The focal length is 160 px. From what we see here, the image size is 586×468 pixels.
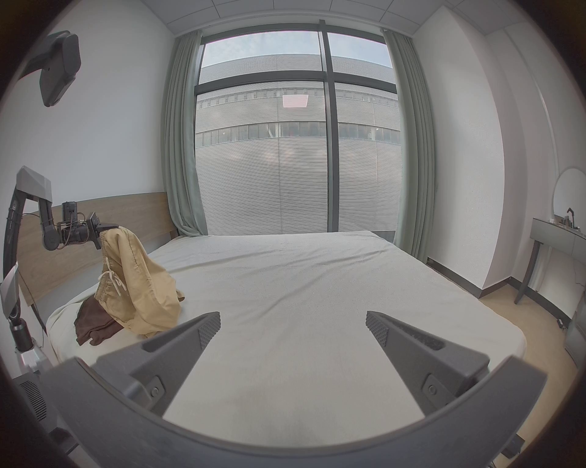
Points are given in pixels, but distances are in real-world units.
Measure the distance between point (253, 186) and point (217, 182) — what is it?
37.8cm

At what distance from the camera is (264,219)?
159.5 cm

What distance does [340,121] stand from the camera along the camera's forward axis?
50.26 inches

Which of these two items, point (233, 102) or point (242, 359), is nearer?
point (242, 359)

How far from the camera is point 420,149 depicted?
1.173m

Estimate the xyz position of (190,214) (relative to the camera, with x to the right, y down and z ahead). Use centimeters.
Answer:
(-100.4, -19.7, 138.5)

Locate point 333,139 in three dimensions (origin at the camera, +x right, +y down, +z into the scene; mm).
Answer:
(375, -872, 1290)

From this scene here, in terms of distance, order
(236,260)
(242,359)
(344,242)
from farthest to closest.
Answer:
1. (344,242)
2. (236,260)
3. (242,359)

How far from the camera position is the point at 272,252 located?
1.018 meters

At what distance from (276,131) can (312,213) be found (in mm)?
897

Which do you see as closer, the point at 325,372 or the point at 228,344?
the point at 325,372

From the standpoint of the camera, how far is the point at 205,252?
3.357ft

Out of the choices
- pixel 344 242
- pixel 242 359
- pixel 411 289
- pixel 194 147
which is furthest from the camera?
pixel 194 147

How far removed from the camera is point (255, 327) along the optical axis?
43.2cm

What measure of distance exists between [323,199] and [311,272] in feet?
3.302

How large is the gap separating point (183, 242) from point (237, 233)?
1.794 feet

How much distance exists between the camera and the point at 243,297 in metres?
0.575

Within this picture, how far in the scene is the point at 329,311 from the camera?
489 millimetres

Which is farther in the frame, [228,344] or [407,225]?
[407,225]

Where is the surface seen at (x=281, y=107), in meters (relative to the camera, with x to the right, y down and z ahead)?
(-0.111, -1.260, 1.312)

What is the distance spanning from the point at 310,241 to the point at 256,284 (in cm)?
64.3

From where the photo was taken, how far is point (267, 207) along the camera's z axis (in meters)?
1.567

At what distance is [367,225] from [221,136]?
1.720 meters
